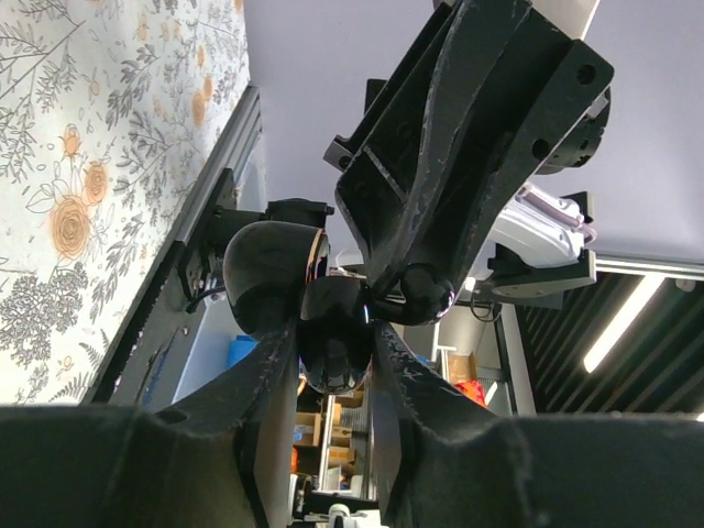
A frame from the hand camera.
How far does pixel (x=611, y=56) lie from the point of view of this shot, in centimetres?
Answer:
70.7 cm
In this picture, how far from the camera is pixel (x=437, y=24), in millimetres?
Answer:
192 mm
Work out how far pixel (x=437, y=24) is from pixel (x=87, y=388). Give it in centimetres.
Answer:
33.2 cm
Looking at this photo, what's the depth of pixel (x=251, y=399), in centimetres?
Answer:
8.2 cm
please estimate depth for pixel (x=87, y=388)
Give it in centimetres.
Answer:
34.1 cm
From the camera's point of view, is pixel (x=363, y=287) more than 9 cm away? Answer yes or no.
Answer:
Yes
